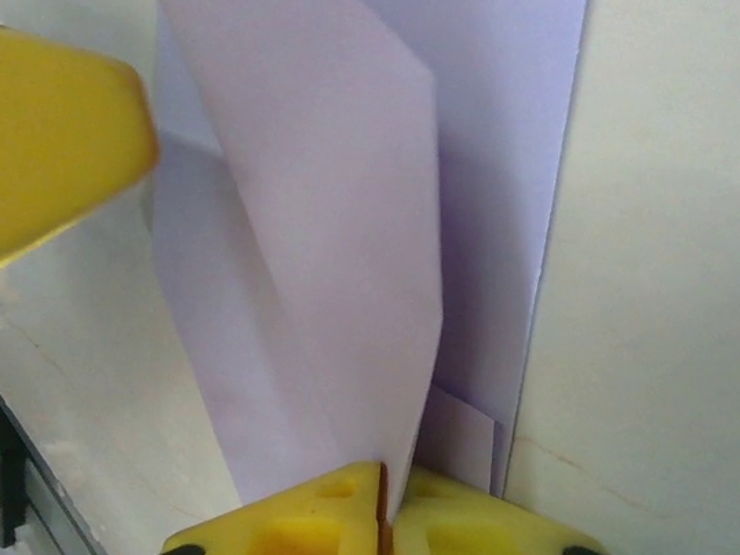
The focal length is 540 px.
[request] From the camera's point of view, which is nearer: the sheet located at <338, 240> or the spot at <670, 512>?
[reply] the spot at <670, 512>
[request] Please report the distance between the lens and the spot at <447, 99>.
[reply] about 7.7 centimetres
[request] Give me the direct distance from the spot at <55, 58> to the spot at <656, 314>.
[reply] about 7.8 centimetres
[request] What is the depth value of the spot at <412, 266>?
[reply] about 8.0 centimetres
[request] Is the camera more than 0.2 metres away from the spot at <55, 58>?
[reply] nope
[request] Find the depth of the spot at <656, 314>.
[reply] about 6.3 centimetres
